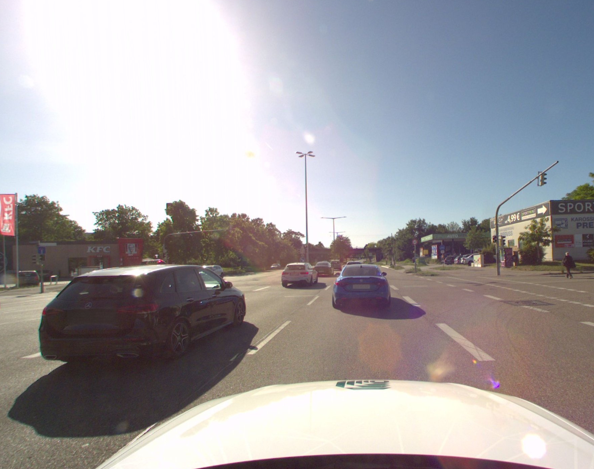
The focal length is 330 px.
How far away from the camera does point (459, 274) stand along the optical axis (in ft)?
89.7

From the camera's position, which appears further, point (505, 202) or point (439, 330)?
point (505, 202)

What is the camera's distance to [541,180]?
706 inches

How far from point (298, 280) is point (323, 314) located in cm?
975

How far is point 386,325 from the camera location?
7.19m

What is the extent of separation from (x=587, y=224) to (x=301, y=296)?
103ft

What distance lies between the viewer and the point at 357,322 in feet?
25.7

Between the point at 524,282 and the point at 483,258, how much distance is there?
62.1 ft

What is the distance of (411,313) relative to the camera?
867 centimetres

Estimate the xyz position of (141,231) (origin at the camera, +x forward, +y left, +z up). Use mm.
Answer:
(82382, 34354, 206)

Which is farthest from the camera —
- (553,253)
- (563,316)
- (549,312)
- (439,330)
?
(553,253)

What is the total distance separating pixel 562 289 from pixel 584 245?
22.5 metres

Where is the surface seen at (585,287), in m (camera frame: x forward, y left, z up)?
(12.38, -12.90, -2.32)

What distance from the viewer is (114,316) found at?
4587 mm

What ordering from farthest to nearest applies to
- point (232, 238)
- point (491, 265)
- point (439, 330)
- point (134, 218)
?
point (134, 218), point (232, 238), point (491, 265), point (439, 330)

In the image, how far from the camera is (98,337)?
450cm

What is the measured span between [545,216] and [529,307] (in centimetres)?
2406

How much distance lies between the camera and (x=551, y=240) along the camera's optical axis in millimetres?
26159

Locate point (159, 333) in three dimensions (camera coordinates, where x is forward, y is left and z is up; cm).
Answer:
(512, 195, -144)

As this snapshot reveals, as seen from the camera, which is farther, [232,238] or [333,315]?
[232,238]

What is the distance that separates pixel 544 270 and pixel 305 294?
23086mm

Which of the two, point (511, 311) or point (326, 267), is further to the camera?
point (326, 267)

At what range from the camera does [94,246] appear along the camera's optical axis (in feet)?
189
